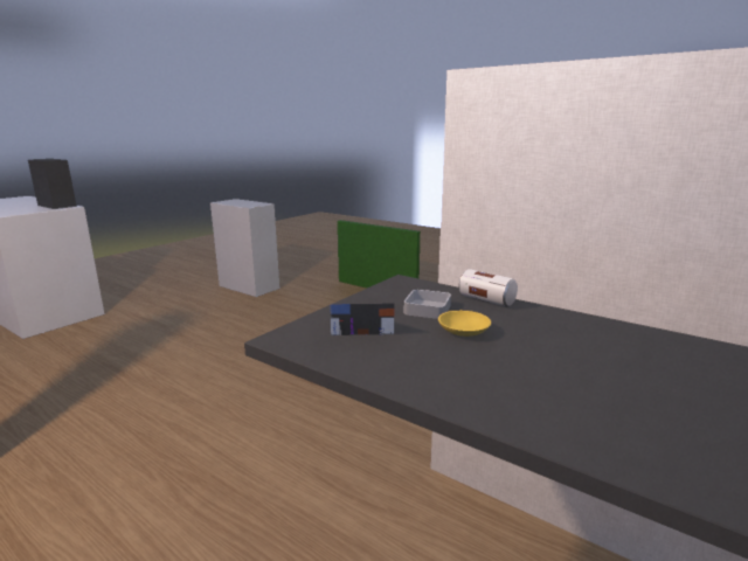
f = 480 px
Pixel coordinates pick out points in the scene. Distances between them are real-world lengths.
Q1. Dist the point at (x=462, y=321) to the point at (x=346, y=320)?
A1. 244mm

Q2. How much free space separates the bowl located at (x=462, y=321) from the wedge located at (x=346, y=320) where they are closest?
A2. 90mm

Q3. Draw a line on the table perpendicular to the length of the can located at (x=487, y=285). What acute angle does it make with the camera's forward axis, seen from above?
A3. 42°

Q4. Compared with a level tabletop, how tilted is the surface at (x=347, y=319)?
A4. 90°

